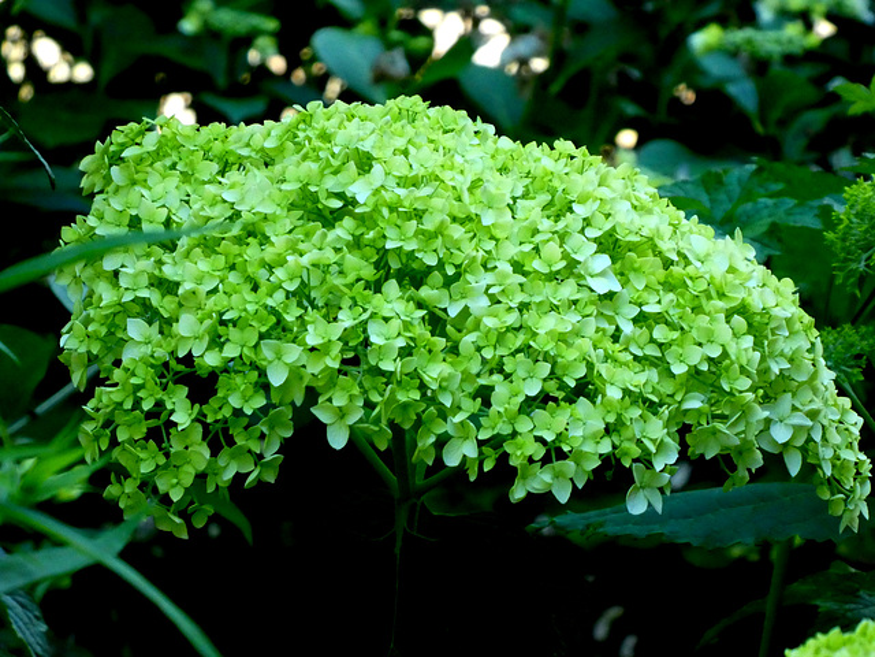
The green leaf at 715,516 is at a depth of 41.6 centimeters.
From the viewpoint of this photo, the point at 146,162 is 40.2 centimeters away.
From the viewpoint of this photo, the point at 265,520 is 47.5 centimeters away.
